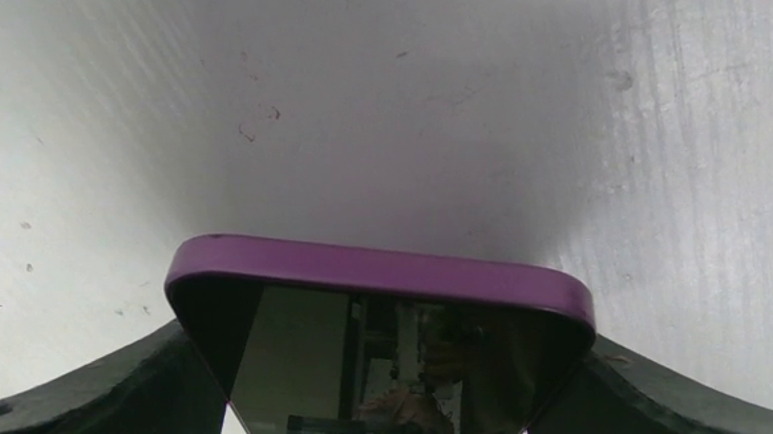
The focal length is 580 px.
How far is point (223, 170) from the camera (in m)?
0.138
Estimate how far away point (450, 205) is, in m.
0.135
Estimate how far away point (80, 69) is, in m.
0.127
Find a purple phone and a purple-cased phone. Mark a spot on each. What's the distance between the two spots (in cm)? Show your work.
Purple phone: pixel (389, 356), depth ≈ 11.0 cm
Purple-cased phone: pixel (264, 259), depth ≈ 9.5 cm
Offset in the image plane ≈ 2.8 cm
Depth offset = 11.0 - 9.5 = 1.5 cm
Total distance = sqrt(offset in the image plane^2 + depth offset^2) = sqrt(2.8^2 + 1.5^2) = 3.2 cm
